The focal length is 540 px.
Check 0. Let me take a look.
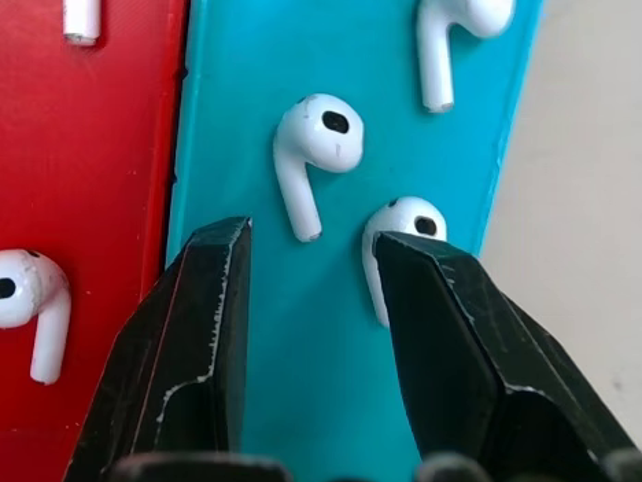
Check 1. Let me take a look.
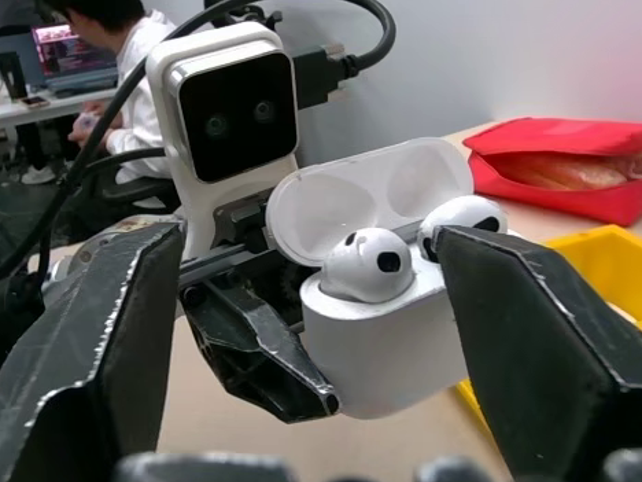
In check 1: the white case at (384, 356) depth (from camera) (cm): 12.3
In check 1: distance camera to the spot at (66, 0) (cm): 112.8
